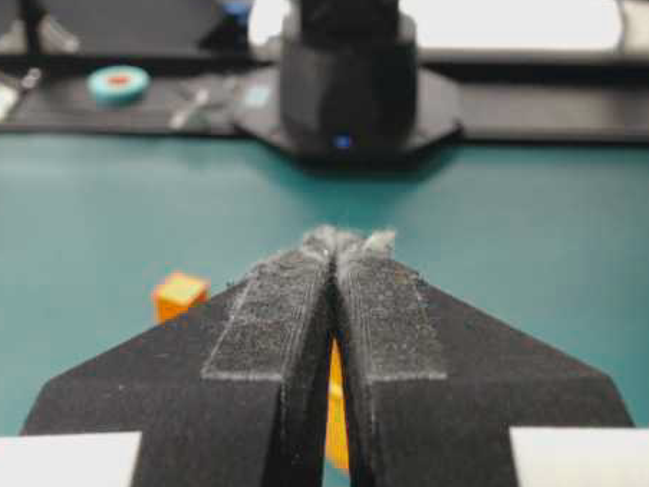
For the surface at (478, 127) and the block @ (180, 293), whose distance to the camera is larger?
That's the surface at (478, 127).
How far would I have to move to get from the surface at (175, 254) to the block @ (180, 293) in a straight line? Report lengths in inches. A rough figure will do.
I get 3 inches.
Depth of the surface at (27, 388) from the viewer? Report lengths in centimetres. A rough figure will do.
Roughly 54 centimetres from the viewpoint.
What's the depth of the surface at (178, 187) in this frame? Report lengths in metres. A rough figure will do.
Estimated at 0.73 metres.
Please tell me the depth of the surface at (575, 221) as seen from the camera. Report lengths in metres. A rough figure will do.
0.71 metres or so.
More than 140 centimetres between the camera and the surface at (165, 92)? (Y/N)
N
